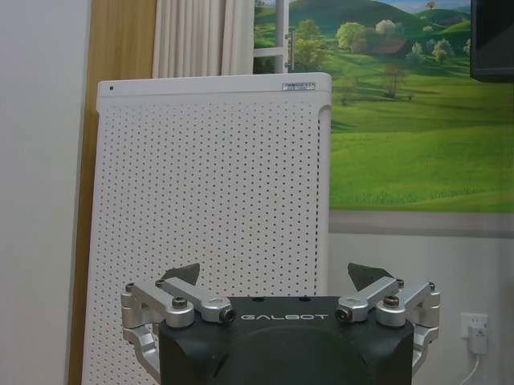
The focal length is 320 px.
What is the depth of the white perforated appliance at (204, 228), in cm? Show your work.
Physical size ~ 53.7 cm
Opposite edges: (92, 226), (327, 231)
Size in the image = sqrt((327 - 92)**2 + (231 - 226)**2) = 235 px
Distance from the camera = focal length * physical size / size in the image = 320 * 53.7 / 235 = 73.1 cm
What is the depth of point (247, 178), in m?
0.68
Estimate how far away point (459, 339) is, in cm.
106.7
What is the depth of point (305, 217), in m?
0.66
